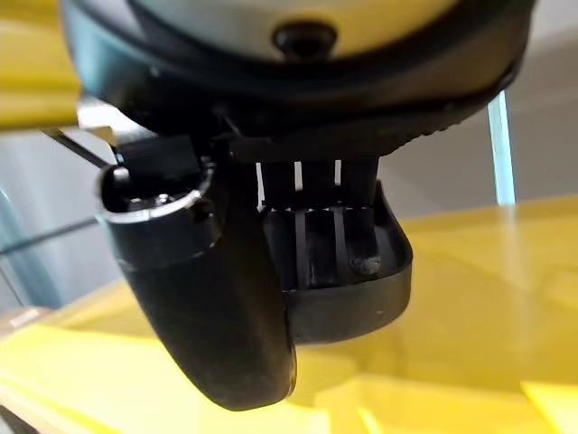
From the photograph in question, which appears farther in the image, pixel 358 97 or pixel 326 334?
pixel 326 334

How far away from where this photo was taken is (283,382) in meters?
0.090

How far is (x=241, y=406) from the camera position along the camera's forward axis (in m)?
0.090

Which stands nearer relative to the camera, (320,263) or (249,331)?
(249,331)

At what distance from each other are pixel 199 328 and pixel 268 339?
0.067 ft

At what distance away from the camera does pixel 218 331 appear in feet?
0.241

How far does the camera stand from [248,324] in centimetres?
7.5

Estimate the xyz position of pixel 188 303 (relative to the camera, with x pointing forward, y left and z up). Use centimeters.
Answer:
(6.8, 2.5, -2.0)

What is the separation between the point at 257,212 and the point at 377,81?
43 mm

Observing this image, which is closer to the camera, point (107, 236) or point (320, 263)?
point (107, 236)

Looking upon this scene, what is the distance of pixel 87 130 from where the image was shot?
0.211ft

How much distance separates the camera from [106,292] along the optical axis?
0.622 metres

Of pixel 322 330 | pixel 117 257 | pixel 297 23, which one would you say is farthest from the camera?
pixel 322 330

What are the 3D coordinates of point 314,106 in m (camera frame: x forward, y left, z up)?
(0.053, -0.005, 0.023)

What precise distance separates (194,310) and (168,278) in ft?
0.038

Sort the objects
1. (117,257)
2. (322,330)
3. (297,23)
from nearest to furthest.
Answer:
(297,23) < (117,257) < (322,330)

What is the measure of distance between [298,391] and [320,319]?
0.143 metres

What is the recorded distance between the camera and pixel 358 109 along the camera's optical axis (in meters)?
0.054

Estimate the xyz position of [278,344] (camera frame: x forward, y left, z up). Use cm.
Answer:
(8.4, 0.3, -3.7)

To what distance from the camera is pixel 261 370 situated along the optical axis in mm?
82

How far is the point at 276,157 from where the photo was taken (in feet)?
0.228
